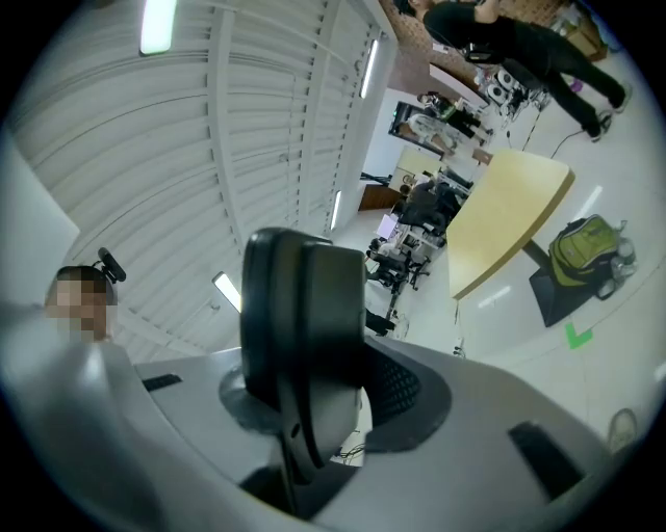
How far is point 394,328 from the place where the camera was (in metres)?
2.704

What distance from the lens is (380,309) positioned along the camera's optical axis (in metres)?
3.674

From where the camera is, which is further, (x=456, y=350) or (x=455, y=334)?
(x=455, y=334)

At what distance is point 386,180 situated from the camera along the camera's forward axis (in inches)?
261.28

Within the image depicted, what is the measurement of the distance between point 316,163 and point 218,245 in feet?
7.889

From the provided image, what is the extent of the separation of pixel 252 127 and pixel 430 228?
264.6cm

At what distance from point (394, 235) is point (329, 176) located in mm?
2176

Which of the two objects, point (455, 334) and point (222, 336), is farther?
point (222, 336)

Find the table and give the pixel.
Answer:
[507,212]

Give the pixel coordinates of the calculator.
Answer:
(300, 333)

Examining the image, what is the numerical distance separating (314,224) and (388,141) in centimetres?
684.1

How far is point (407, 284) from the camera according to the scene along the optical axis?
11.811 ft

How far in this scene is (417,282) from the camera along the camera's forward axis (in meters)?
3.014

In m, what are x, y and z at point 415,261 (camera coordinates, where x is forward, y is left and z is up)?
(3.323, -1.818, -0.001)

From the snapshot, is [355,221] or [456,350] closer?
[456,350]

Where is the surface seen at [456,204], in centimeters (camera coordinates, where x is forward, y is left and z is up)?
(204.0, -190.9, 90.2)

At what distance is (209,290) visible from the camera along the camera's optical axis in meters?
2.038

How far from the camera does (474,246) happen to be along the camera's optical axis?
0.527 m

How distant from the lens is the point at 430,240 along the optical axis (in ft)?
9.069
